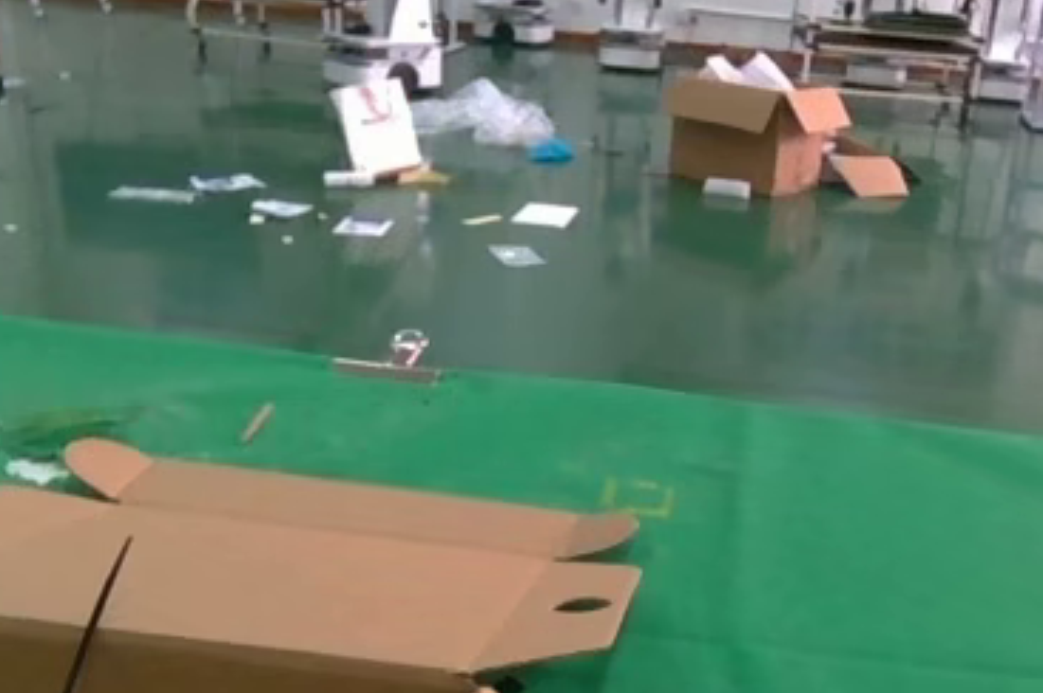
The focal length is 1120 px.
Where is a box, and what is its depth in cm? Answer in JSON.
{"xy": [751, 134], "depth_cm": 395.5}
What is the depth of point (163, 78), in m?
4.82
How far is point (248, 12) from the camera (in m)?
5.76
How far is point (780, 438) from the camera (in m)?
0.71
